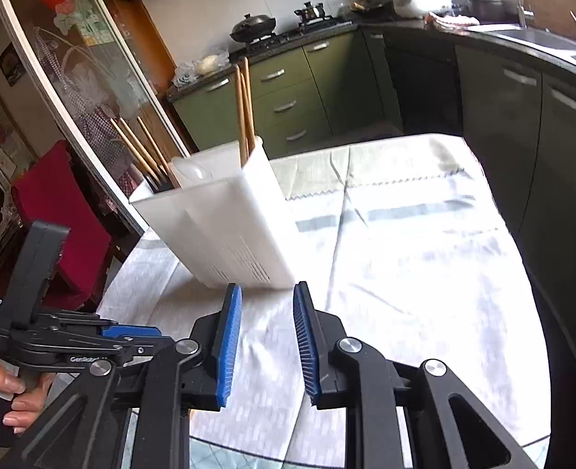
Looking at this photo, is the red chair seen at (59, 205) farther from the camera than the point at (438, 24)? yes
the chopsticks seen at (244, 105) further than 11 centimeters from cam yes
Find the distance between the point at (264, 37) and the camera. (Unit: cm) approximately 155.2 centimeters
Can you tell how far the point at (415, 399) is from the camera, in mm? approximately 68 millimeters
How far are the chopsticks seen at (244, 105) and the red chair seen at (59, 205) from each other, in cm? approximately 110.3 centimeters
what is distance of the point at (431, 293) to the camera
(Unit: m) approximately 0.249 meters
